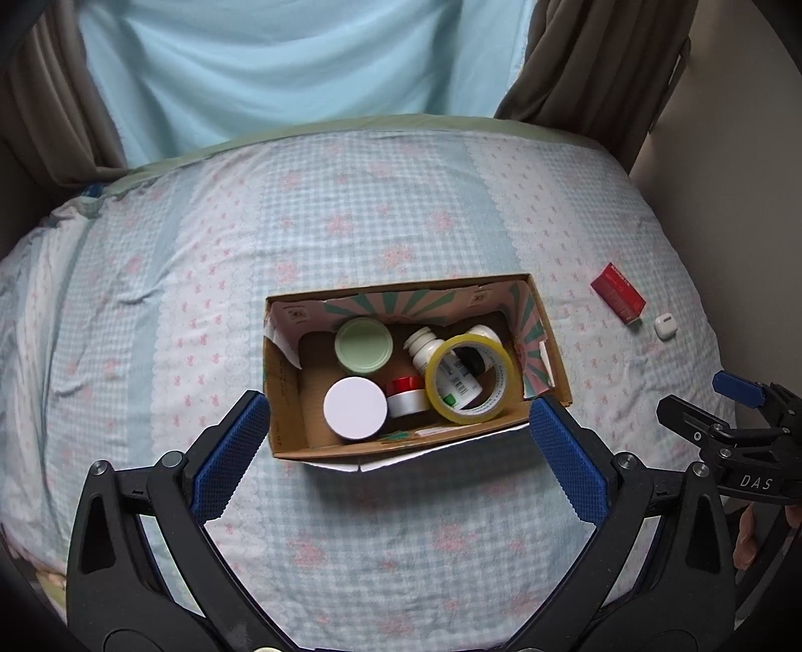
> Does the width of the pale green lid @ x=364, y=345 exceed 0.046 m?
Yes
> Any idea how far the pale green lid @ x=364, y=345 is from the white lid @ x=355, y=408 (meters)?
About 0.078 m.
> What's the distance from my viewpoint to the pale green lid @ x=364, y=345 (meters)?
Somewhere near 0.363 m.
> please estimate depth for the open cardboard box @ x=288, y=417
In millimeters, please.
Roughly 310 mm.
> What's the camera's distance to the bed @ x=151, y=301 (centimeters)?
About 40.6 cm.
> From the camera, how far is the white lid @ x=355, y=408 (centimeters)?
The depth is 31.6 cm.
